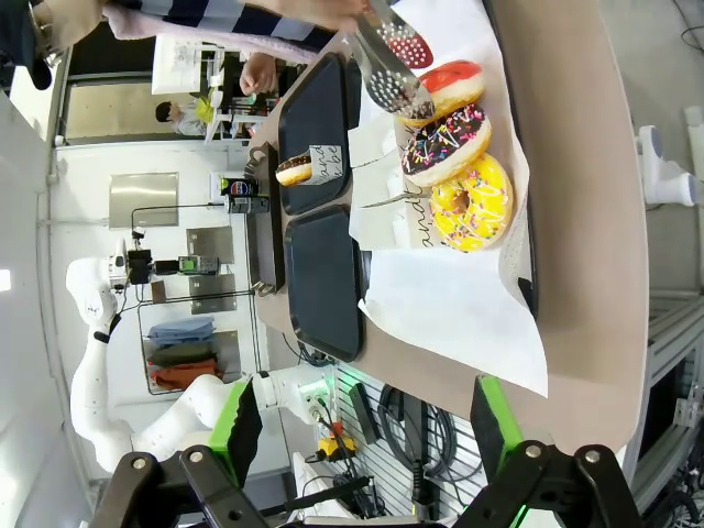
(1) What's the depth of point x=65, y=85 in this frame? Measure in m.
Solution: Close to 3.213 m.
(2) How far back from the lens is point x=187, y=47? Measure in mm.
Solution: Somewhere near 2787 mm.
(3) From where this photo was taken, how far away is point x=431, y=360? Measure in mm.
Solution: Looks like 465 mm.
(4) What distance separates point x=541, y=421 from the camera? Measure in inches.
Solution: It's roughly 12.6 in from the lens.
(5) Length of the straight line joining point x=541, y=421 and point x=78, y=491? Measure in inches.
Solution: 164.2 in or so.
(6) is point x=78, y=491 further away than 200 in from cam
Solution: no
